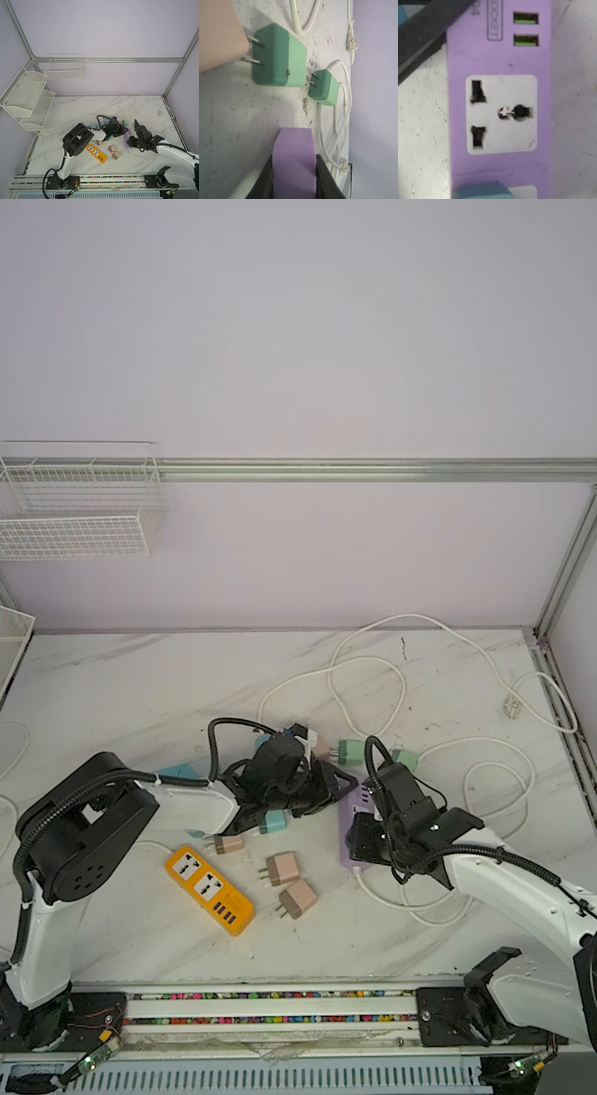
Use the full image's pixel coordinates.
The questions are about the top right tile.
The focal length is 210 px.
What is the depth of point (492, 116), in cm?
9.3
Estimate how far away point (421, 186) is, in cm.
16.6
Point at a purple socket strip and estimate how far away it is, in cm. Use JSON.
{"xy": [501, 68], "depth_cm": 9.4}
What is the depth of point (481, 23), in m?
0.092
